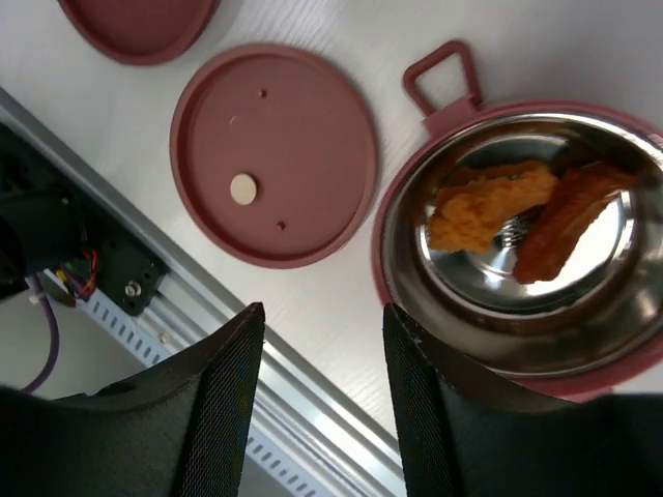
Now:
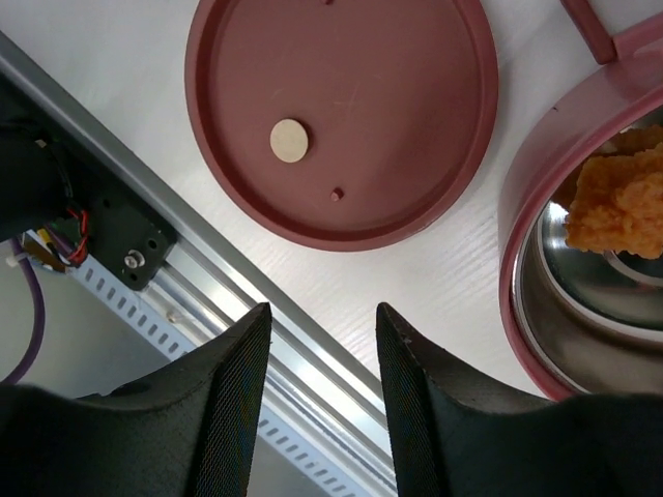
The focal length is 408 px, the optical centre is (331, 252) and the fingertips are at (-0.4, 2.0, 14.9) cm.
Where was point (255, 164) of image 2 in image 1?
[221, 207]
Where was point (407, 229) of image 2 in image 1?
[329, 248]
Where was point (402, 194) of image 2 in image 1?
[324, 223]
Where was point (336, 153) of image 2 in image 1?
[277, 196]
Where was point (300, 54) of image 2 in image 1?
[248, 130]
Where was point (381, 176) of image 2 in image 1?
[309, 211]
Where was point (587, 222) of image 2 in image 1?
[434, 230]
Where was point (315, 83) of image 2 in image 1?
[259, 149]
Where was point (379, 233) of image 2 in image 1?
[312, 253]
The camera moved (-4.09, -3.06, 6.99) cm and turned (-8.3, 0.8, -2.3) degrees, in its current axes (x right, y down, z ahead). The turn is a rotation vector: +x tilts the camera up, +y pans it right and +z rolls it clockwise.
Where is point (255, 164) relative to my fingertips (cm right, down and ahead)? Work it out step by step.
Same point in image 1: (221, 207)
Lens distortion: small
Corrected for the turn = (221, 207) rotated by (8.3, -0.8, 2.3) degrees = (215, 141)
Shift in x = 215 - 255 = -40 px
Pixels from centre = 215 - 331 = -116 px
Depth = (focal length × move right - pixels from centre × move ahead) / shift = (408 × (-4.09) - (-116) × 6.99) / (-40) = (-1668.72 - (-810.84)) / (-40) = -857.88 / (-40) = 21.4 cm
Right of the camera = (x - centre x) × depth / focal length = (255 - 331) × 21.4 / 408 = -4.0 cm
Down from the camera = (y - centre y) × depth / focal length = (164 - 252) × 21.4 / 408 = -4.6 cm
From the fingertips = (right, down, depth) - fingertips = (-4.0, -4.6, 21.4) - (-0.4, 2.0, 14.9) = (-3.6, -6.6, 6.5) cm
Between the fingers? no
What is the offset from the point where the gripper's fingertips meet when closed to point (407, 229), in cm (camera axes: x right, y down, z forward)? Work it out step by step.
Same point in image 1: (329, 248)
Lens distortion: small
Corrected for the turn = (329, 248) rotated by (8.3, -0.8, 2.3) degrees = (325, 188)
Shift in x = 325 - 407 = -82 px
Pixels from centre = 325 - 331 = -6 px
Depth = (focal length × move right - pixels from centre × move ahead) / shift = (408 × (-4.09) - (-6) × 6.99) / (-82) = (-1668.72 - (-41.94)) / (-82) = -1626.78 / (-82) = 19.8 cm
Right of the camera = (x - centre x) × depth / focal length = (407 - 331) × 19.8 / 408 = 3.7 cm
Down from the camera = (y - centre y) × depth / focal length = (229 - 252) × 19.8 / 408 = -1.1 cm
From the fingertips = (right, down, depth) - fingertips = (3.7, -1.1, 19.8) - (-0.4, 2.0, 14.9) = (4.1, -3.1, 4.9) cm
Between the fingers? no
